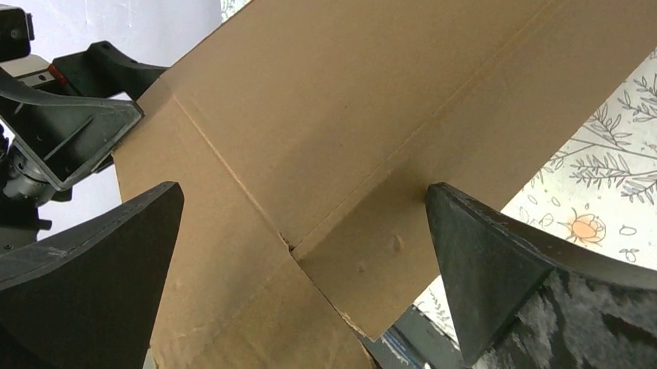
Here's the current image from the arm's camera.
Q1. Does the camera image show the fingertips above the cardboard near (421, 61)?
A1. No.

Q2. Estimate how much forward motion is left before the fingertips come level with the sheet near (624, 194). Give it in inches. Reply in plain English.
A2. Ignoring sideways offset, the sheet near (624, 194) is ahead of the fingertips along the gripper's axis by 1.5 inches.

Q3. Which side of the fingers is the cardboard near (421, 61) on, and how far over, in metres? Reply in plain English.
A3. The off-center distance of the cardboard near (421, 61) from the gripper centerline is 0.046 metres to the right.

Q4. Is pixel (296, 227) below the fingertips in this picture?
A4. Yes.

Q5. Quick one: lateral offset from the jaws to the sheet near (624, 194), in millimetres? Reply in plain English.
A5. Centering the tool tip on the sheet near (624, 194) calls for a sideways translation of 168 millimetres to the right.

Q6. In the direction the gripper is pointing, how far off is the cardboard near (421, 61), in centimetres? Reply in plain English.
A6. Projected onto the approach axis, the distance from the fingertips to the cardboard near (421, 61) comes to 5.0 centimetres.

